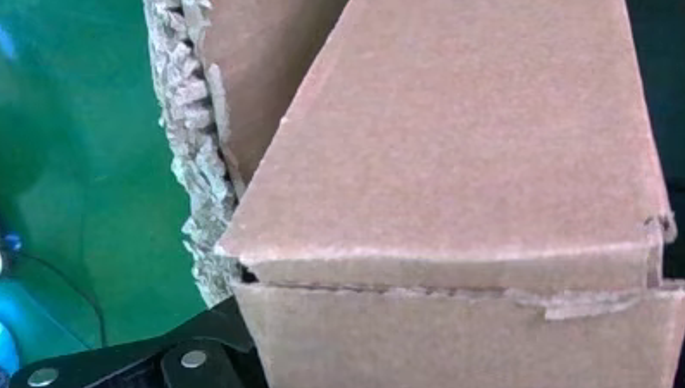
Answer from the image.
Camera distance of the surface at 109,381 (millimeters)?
121 millimeters from the camera.
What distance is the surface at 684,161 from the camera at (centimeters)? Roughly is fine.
Around 40 centimeters.
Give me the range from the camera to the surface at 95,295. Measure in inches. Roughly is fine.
Roughly 74 inches.
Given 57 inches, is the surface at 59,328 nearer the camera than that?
no
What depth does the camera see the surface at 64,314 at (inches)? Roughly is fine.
That's 78 inches.
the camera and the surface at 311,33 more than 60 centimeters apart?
no
